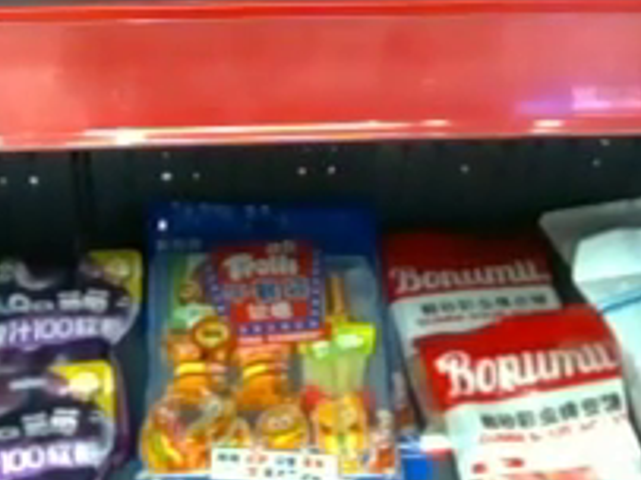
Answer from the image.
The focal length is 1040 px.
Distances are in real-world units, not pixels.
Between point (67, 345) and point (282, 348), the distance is 13.9 cm.
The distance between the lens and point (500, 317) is 69.1 cm.
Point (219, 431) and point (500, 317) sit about 20.1 cm from each other.
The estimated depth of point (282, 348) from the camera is 66.1 cm.
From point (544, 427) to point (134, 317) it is 26.8 cm.
